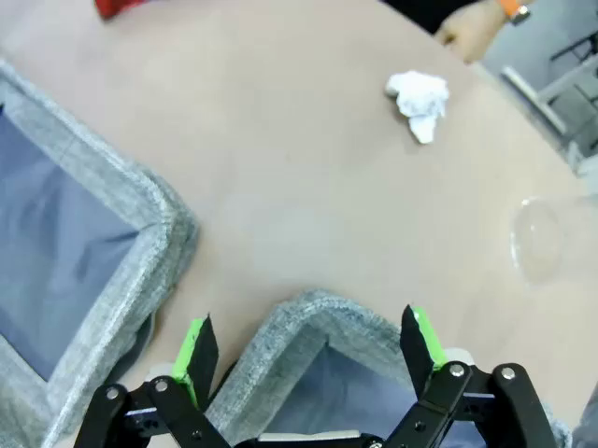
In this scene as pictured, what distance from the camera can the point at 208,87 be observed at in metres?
0.258

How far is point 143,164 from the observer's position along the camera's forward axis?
0.243 meters

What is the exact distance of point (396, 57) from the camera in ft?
0.940

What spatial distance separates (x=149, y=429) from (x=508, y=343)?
1.011ft

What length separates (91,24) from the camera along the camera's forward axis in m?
0.251

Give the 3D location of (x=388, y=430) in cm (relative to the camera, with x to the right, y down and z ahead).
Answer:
(7.3, 15.9, 23.7)

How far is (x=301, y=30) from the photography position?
0.277 metres

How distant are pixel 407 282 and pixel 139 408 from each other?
0.727 ft

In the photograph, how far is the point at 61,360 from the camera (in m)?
0.210

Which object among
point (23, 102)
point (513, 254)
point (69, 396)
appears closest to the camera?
point (69, 396)

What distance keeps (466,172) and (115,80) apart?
0.322 meters

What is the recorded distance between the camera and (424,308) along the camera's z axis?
0.854 feet

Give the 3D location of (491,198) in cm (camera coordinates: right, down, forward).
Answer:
(18.1, -3.2, 28.2)

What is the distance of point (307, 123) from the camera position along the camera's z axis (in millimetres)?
265

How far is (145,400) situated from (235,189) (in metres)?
0.183

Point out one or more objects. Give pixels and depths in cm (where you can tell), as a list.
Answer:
- clear plastic cup (547, 243)
- white crumpled paper ball (418, 102): 26.0 cm

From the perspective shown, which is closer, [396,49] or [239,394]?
[239,394]

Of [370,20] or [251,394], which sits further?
[370,20]
